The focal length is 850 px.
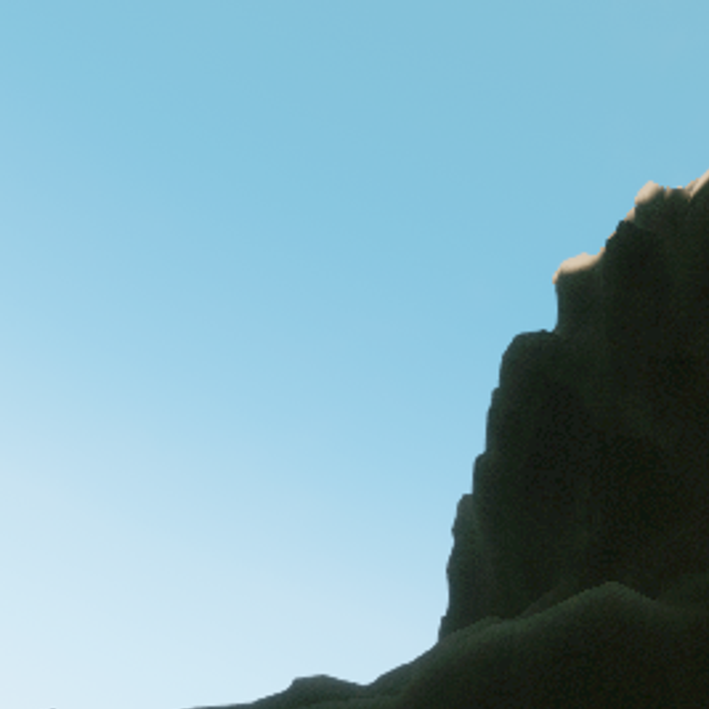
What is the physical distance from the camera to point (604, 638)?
48.1ft

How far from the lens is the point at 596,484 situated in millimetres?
23568

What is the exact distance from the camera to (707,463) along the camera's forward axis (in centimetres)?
2130

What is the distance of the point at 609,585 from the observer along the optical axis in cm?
1536

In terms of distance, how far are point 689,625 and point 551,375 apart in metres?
13.3

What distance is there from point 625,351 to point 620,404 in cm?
154

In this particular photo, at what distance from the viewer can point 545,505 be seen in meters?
25.8

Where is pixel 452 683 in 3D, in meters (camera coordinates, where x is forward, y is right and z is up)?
(15.71, 1.70, -6.05)

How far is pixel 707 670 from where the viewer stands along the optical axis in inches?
562

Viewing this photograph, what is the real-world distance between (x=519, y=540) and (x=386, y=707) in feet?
39.1

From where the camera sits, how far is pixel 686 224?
76.7 feet

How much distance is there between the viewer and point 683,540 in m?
18.7

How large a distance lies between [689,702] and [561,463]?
11.9 m

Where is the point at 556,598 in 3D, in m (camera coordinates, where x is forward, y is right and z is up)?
(20.26, 4.52, -5.70)

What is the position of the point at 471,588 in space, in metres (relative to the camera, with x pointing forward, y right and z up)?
(32.03, 4.11, -8.73)

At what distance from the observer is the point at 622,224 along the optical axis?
1067 inches
